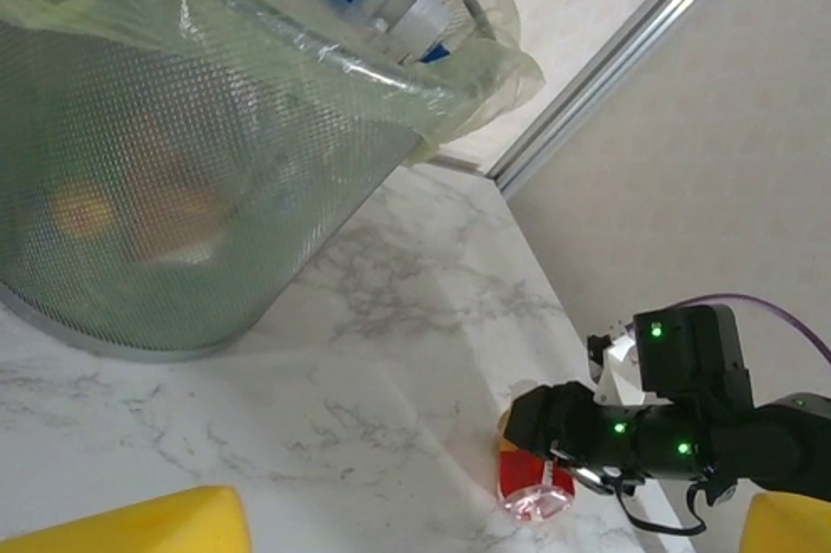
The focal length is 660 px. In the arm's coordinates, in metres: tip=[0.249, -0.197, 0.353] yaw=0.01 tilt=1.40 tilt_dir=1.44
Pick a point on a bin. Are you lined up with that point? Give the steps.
Bin: at (123, 205)
Spot straight below the gripper: below the picture
Gap right in the picture: about -0.090 m
Gap up in the picture: about 0.237 m
Picture right, in the arm's axes = (cos(yaw), sin(yaw)) = (cos(0.01), sin(0.01)) = (1.000, 0.010)
Picture up, in the arm's axes = (-sin(yaw), cos(yaw)) = (-0.010, 1.000)
Move = gap right * picture right + gap up * picture up = -0.090 * (1.000, 0.010) + 0.237 * (-0.010, 1.000) = (-0.092, 0.236) m
Goal = tip + move = (0.249, -0.197) + (-0.092, 0.236) = (0.157, 0.039) m
Distance to move = sqrt((-0.092)^2 + 0.236^2) = 0.253 m
Lined up (within 0.02 m)? 0.253 >= 0.02, so no
